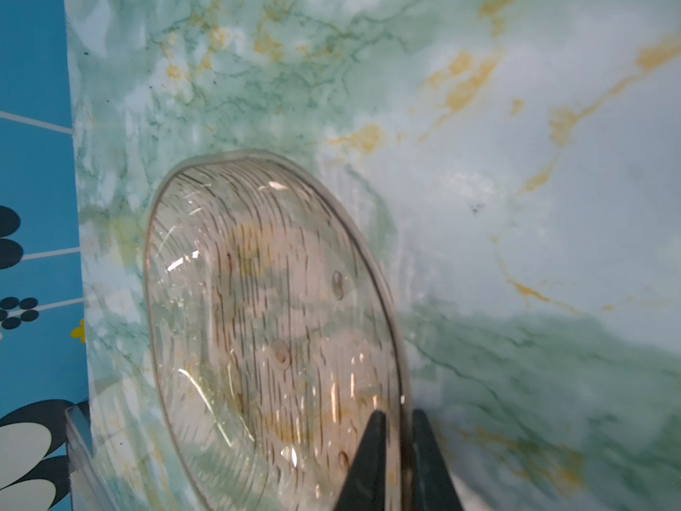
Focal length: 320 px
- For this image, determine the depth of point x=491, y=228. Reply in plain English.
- It's roughly 72 mm from the lens.
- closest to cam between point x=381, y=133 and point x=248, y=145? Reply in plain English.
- point x=381, y=133
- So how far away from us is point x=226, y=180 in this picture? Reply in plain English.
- Maybe 146 mm.
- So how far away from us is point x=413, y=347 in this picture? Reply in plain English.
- Point x=413, y=347 sits about 93 mm away.
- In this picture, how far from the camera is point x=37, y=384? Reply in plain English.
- It's 414 mm away.
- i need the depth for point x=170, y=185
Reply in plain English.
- The depth is 183 mm.
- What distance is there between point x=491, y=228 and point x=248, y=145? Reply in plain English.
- The distance is about 102 mm.
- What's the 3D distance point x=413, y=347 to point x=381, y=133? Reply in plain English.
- approx 60 mm
